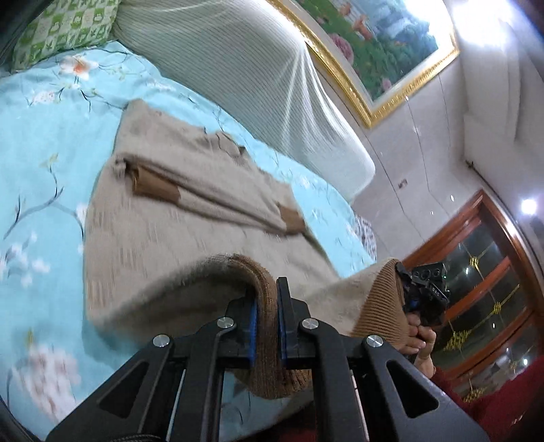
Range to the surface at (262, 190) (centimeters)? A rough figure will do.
Estimated at 49 cm.
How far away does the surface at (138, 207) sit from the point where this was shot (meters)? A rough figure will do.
The surface at (138, 207) sits about 0.22 m away.
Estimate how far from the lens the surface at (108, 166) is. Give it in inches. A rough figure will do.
8 in from the camera.
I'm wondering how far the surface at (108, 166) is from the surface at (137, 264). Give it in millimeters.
Just about 140 mm.
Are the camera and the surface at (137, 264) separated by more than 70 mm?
Yes.
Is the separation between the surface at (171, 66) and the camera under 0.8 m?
Yes.
